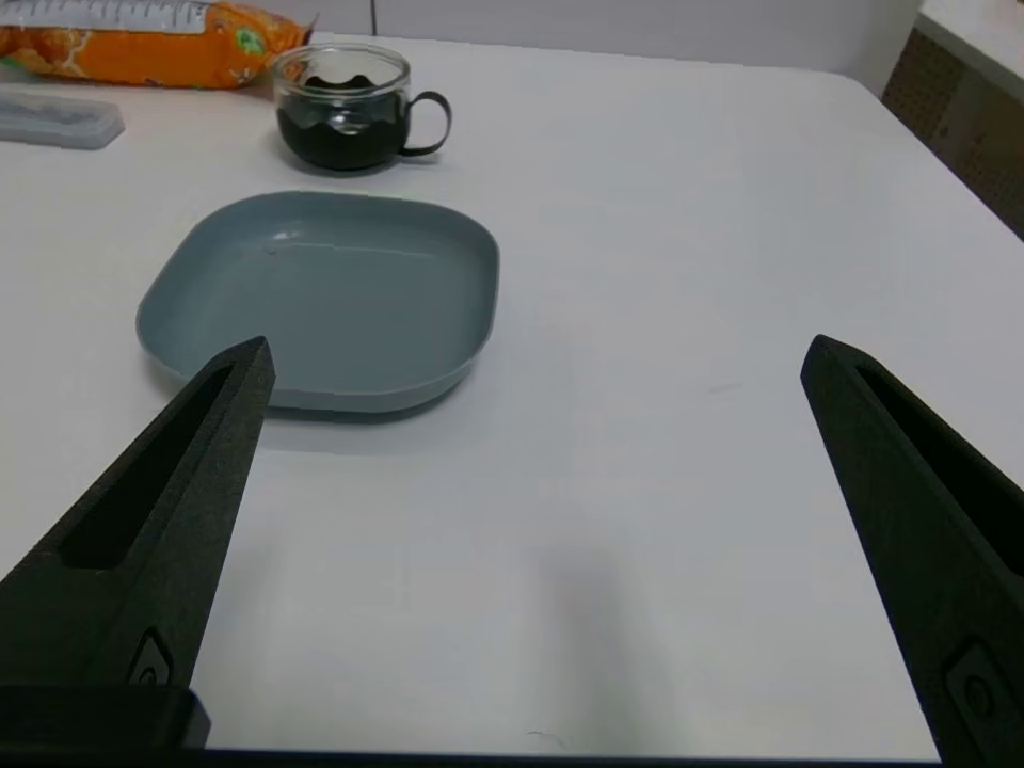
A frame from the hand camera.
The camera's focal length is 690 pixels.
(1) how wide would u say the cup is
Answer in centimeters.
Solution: 8.8 centimetres
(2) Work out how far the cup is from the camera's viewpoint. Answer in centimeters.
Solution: 36.9 centimetres
